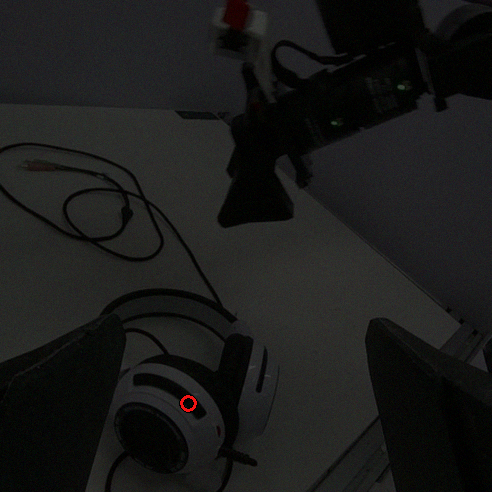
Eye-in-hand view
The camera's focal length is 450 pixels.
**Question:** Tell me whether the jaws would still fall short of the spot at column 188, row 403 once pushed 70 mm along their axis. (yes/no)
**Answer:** no

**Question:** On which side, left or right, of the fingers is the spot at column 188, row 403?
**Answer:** left

